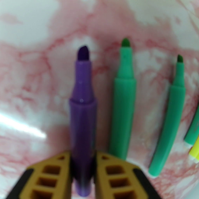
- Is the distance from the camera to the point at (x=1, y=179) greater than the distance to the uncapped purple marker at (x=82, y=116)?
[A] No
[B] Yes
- B
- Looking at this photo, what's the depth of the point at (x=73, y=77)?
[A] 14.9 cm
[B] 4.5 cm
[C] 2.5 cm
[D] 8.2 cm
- D
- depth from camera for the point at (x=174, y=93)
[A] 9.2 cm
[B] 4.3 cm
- A
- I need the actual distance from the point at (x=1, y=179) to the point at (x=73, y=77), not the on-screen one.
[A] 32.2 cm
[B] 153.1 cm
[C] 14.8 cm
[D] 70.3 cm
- C
